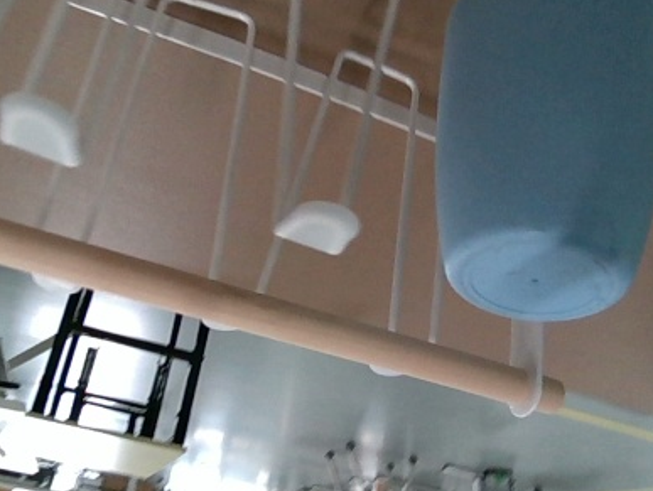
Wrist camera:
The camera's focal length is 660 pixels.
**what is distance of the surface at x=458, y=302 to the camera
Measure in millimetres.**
Roughly 582 millimetres.

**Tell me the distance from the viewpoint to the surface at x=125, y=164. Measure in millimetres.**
456 millimetres.

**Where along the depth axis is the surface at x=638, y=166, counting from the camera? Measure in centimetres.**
I'd say 18.8 centimetres.

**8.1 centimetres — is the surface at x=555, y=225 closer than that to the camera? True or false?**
false

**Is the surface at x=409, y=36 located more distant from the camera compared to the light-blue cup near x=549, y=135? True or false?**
true

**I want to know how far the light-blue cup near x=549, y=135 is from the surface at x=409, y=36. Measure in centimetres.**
Somewhere around 14.9 centimetres.

